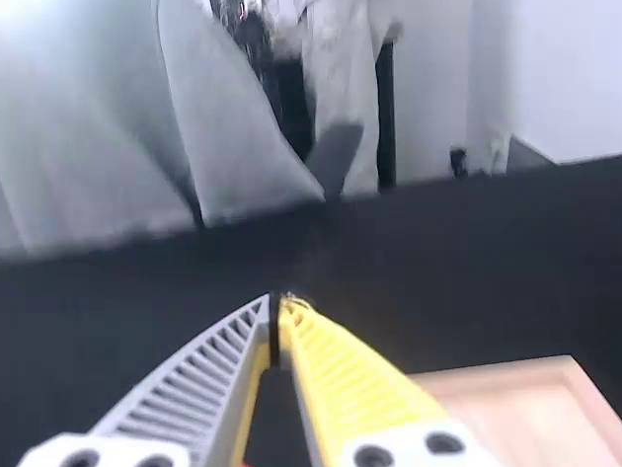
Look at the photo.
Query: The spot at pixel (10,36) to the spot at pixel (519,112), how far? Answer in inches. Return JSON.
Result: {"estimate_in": 41.4}
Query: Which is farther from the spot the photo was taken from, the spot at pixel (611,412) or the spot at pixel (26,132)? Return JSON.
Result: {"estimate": "spot at pixel (26,132)"}
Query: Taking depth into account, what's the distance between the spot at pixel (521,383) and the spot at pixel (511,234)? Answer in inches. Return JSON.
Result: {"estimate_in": 5.5}
